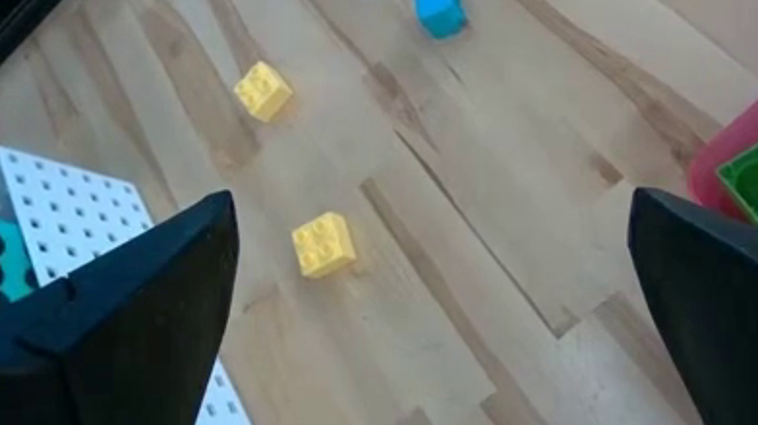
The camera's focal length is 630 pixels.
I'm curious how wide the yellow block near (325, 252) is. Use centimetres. 3.6
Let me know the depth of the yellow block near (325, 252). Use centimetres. 40.2
